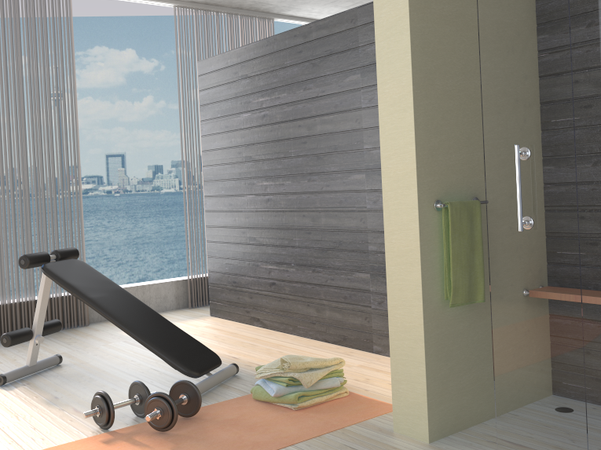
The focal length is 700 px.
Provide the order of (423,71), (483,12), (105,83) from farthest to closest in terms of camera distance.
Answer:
(105,83), (423,71), (483,12)

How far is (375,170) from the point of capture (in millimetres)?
4208

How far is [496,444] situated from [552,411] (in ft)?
0.96

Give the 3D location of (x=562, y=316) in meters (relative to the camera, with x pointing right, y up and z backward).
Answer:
(0.88, -0.30, -2.34)

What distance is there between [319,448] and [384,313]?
1506mm

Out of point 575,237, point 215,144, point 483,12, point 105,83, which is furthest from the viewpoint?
point 105,83

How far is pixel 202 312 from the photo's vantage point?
6085 millimetres

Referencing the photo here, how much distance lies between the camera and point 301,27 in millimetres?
4670

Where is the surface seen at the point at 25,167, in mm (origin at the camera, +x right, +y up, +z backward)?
(-2136, 446, -5413)

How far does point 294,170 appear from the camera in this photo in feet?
15.9

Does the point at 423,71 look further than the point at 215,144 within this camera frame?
No

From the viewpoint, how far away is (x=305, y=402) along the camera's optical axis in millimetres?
3326

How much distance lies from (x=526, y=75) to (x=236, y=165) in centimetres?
332

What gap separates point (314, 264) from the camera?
4746mm

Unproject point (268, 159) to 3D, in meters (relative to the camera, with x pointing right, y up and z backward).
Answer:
(-0.24, 0.48, -5.10)

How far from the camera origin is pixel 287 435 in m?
3.00

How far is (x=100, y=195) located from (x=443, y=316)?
1297 inches

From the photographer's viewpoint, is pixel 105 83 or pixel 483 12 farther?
pixel 105 83

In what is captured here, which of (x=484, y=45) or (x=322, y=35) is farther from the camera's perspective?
(x=322, y=35)

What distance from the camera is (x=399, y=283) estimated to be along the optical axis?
2.90 meters

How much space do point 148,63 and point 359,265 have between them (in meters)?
31.8

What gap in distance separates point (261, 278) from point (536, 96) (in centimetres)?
324

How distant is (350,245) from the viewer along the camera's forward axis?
4440 mm
